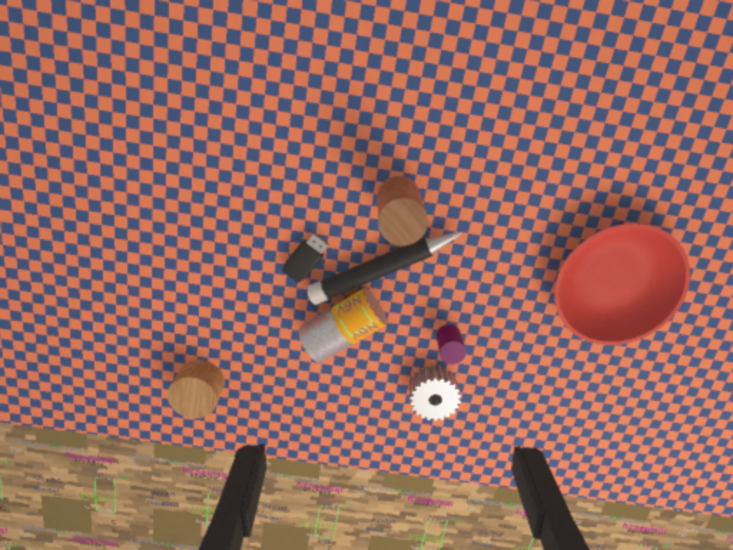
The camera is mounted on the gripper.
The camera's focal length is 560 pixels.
depth of the gear at [434, 393] ... 45.2 cm
the plug at [305, 258] camera distance ... 41.8 cm
the bowl at [622, 284] distance from lens ... 43.1 cm
